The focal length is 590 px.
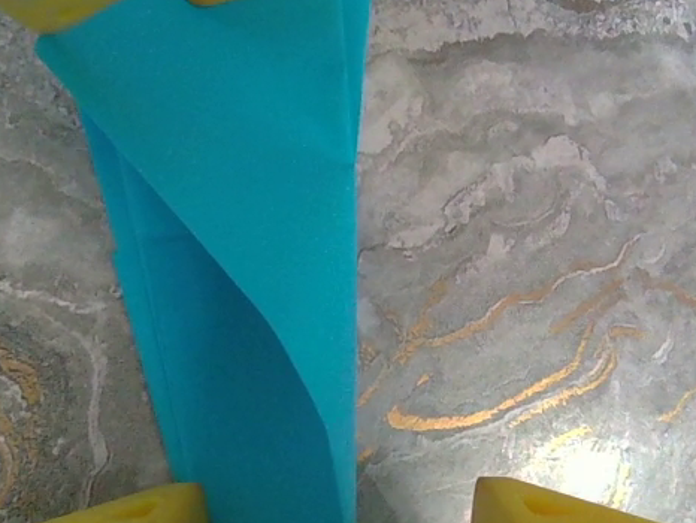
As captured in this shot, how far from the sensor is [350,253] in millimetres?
107

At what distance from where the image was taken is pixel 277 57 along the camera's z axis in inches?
4.40

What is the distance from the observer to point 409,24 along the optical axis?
0.417 feet

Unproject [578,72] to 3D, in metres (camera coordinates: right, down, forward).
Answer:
(0.053, -0.044, 0.139)

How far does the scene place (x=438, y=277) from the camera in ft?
0.380

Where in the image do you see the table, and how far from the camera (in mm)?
(590, 159), 134 mm

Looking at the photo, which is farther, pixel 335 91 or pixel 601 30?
pixel 601 30

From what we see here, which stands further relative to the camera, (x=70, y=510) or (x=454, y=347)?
(x=454, y=347)

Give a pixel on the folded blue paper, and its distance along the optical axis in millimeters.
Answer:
[247,307], 99 millimeters

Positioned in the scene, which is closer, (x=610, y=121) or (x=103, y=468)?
(x=103, y=468)

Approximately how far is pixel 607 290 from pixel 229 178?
0.273ft

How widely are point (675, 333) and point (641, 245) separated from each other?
0.021 metres

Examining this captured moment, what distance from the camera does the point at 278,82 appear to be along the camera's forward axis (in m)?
0.111

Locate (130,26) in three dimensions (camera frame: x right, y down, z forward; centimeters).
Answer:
(-3.8, -4.1, 10.4)

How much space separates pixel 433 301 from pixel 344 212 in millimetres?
25

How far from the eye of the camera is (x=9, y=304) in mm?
91

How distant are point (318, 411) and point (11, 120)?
7.1 centimetres

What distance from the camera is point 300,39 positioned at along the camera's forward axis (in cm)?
11.3

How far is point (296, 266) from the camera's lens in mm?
102
